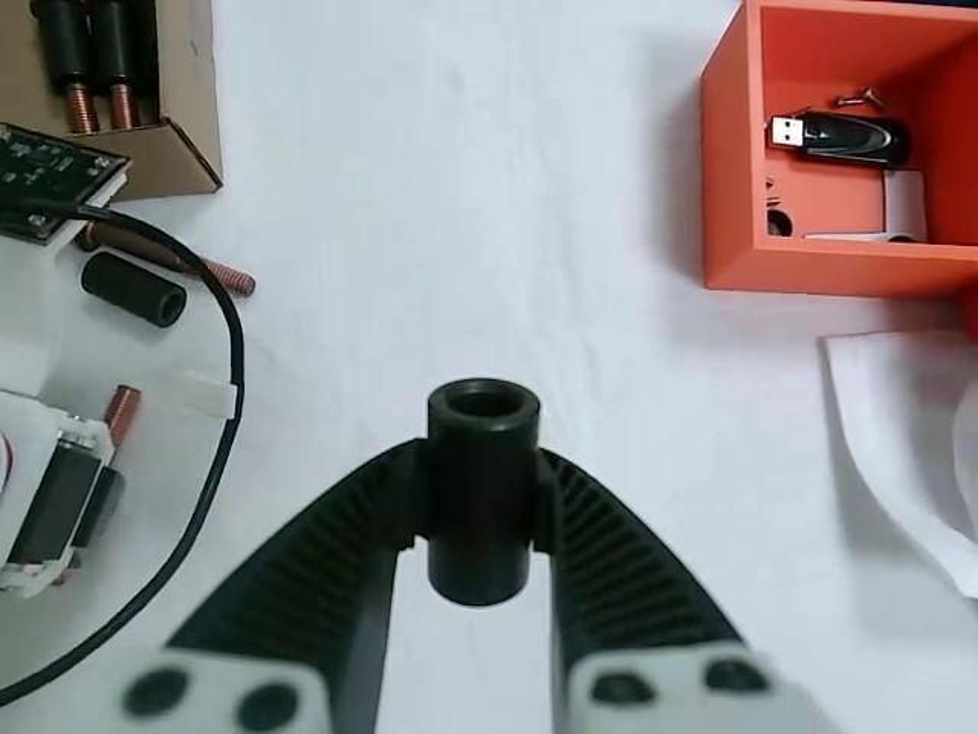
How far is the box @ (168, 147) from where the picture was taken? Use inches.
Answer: about 10 inches
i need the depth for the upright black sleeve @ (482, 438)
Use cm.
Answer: about 12 centimeters
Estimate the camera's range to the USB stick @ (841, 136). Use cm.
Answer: about 29 centimeters
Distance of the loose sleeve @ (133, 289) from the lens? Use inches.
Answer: about 10 inches
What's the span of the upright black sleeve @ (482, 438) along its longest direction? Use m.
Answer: about 0.05 meters
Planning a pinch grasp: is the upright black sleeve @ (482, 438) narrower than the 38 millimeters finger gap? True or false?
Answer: true
